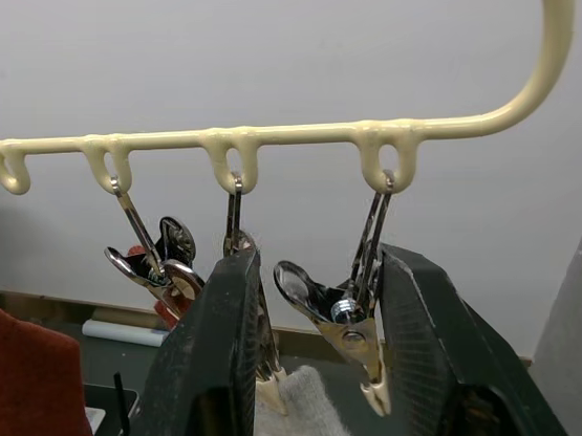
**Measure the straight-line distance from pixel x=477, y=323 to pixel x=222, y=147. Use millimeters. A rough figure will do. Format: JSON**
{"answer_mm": 80}

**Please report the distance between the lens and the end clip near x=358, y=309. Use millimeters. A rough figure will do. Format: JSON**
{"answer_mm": 114}

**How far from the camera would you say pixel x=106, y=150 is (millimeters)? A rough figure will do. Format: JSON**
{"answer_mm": 130}

